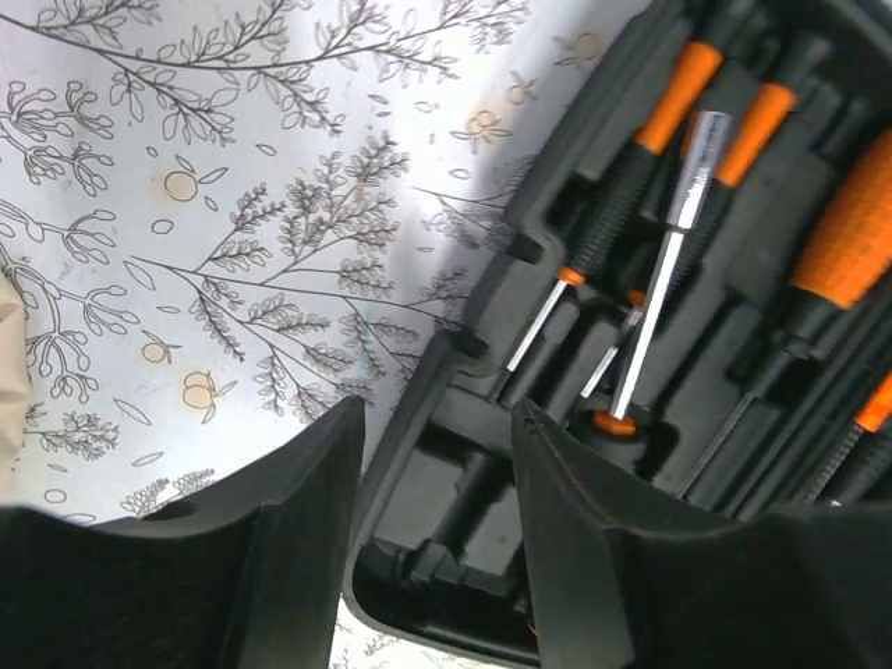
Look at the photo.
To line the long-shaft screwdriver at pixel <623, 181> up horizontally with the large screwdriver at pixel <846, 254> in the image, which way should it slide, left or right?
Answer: Right.
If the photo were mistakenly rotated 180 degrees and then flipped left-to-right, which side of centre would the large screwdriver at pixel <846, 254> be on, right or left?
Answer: Right.
